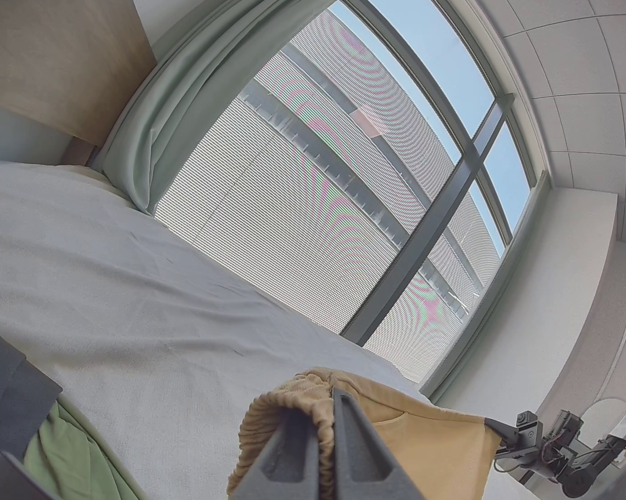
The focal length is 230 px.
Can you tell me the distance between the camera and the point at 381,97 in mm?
1233

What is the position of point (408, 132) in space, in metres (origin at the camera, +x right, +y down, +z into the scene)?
(0.598, -0.760, 1.346)

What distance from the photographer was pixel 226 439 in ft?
0.659

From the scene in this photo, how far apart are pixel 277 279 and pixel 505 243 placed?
89.24 inches

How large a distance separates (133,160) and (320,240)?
911mm

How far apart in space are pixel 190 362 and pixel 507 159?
8.861 feet

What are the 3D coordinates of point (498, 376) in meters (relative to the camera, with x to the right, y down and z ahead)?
(1.505, 1.000, 1.394)

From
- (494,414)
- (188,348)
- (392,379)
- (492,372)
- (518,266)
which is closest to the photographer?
(188,348)

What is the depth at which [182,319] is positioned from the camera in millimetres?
364

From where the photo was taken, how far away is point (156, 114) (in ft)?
2.217

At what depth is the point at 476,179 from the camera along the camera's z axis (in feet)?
5.352

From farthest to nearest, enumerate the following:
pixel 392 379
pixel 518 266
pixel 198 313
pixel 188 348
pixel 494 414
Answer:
1. pixel 518 266
2. pixel 494 414
3. pixel 392 379
4. pixel 198 313
5. pixel 188 348

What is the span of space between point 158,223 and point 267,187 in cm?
49.7

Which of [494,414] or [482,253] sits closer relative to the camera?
[494,414]

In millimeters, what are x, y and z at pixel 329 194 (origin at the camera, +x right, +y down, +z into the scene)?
(82, -288, 1205)

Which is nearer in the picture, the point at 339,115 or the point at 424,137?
the point at 339,115

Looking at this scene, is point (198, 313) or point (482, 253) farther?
point (482, 253)

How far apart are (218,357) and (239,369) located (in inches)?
1.61

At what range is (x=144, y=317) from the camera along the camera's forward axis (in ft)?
0.955

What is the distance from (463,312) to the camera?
1741mm

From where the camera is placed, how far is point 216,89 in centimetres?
76.0

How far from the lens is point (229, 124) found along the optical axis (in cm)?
92.5

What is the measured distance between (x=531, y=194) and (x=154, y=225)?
3217 millimetres
